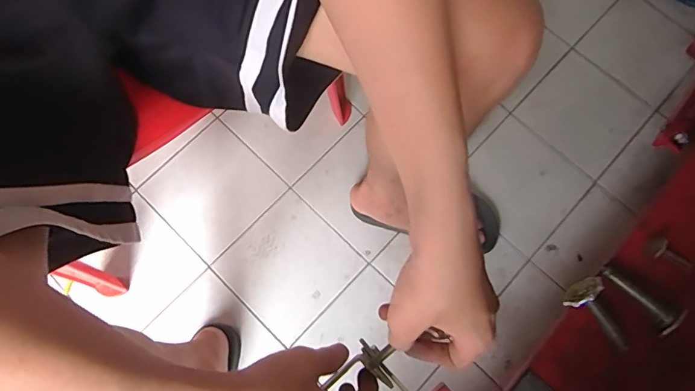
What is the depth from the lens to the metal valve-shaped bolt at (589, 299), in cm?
59.1
